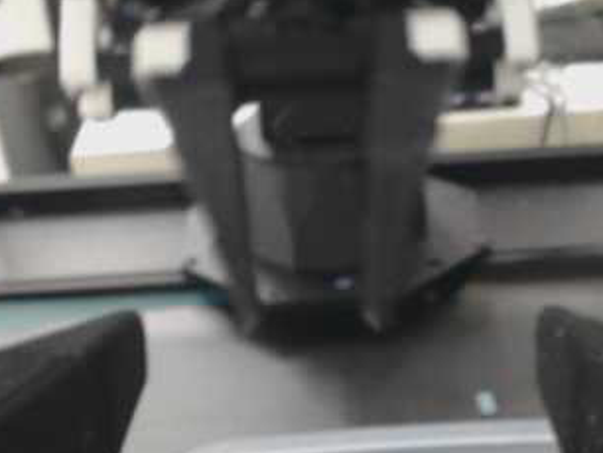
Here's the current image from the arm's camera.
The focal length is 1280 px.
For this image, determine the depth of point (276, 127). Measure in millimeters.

around 722 mm

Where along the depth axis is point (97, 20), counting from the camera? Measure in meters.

around 0.406 m

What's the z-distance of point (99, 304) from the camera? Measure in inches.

around 30.8 in

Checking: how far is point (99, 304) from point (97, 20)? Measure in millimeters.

around 397 mm

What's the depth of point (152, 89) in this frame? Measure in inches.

around 14.5 in

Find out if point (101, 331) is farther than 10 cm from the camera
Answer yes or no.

yes

